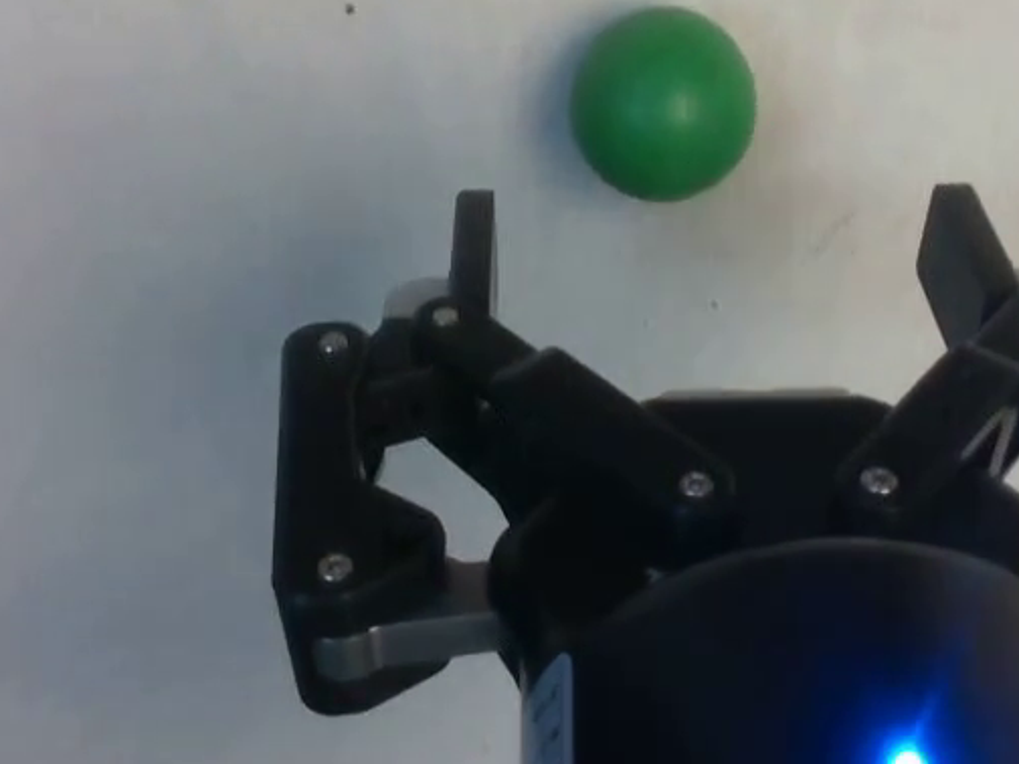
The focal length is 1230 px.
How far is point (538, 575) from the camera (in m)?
0.139
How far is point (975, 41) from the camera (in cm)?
30.4
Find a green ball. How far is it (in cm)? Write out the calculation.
Position in the image: (666, 104)
Edge pixels: (662, 7), (662, 201)
Span in the image = 201 − 7 = 194 px
Physical span ≈ 4.3 cm
Distance = focal length × physical span ÷ span in the image = 1230 × 4.3 ÷ 194 = 27.3 cm
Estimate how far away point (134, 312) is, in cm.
34.6
